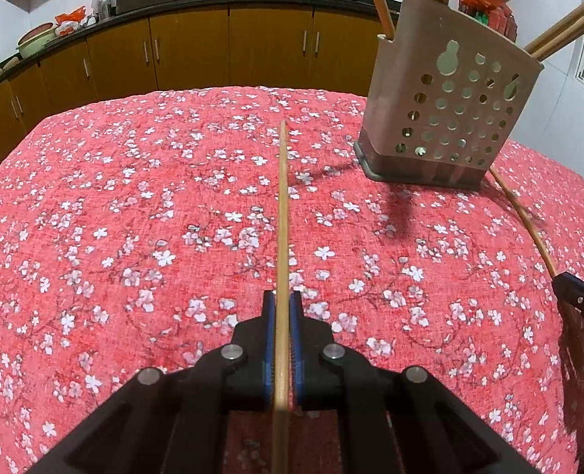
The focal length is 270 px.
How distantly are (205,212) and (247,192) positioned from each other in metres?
0.033

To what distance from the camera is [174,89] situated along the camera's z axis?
1112mm

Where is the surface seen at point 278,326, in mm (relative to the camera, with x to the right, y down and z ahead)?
(-5, 35, 102)

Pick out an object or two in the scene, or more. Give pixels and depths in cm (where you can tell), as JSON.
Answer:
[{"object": "desk", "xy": [108, 234], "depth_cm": 14.6}, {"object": "wooden chopstick", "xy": [283, 221]}, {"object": "utensil holder", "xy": [449, 111], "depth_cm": 15.2}]

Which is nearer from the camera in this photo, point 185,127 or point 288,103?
point 185,127

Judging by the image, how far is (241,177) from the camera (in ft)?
0.620

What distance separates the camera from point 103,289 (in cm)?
12.2

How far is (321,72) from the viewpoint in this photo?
1.137 m

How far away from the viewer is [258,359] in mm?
76

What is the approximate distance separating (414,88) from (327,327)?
0.497 feet

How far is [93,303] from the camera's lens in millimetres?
116

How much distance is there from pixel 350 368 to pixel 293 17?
4.316ft

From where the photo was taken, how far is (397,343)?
0.121 metres

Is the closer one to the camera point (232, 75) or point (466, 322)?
point (466, 322)

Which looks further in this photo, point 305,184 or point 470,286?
point 305,184

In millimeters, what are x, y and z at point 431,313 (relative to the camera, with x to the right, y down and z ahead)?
(79, 43, 133)

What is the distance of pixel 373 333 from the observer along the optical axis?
0.125 metres

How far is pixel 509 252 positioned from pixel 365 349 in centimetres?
15.6
